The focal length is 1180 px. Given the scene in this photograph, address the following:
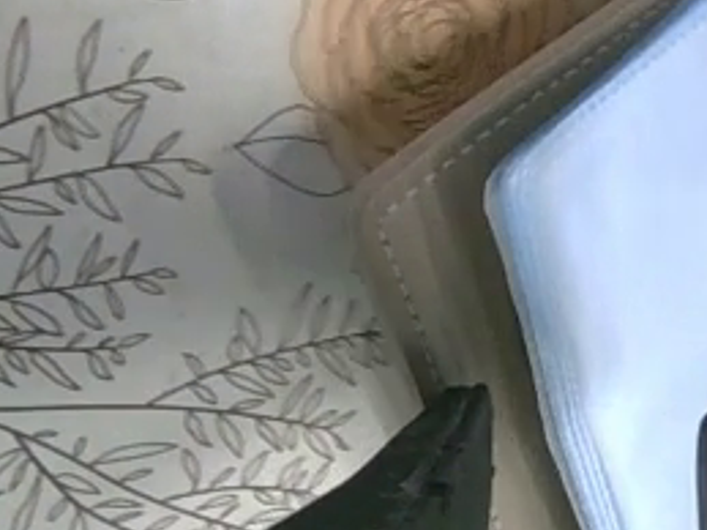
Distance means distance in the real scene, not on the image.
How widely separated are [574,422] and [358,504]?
6.4 centimetres

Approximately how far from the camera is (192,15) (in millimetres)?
129

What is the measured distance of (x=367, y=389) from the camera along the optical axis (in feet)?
0.533

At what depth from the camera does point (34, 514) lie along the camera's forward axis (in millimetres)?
143

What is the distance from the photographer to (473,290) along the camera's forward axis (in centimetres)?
15.6

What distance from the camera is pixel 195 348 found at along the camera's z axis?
14.6cm

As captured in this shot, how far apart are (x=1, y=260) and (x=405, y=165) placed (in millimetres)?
47

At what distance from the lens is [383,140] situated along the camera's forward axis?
0.148m

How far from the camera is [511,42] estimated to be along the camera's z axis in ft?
0.500

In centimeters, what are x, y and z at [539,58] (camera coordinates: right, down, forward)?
(2.5, -2.7, 15.2)

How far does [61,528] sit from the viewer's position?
14.6 cm

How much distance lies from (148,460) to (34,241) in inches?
1.28

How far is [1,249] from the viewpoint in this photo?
129 millimetres

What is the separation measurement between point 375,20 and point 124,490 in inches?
2.49

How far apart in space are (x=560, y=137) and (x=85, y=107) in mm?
53

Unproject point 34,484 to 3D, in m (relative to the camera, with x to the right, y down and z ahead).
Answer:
(-0.034, 0.025, 0.142)

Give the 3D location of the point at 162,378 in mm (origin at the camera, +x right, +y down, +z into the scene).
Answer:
(-21, 13, 145)
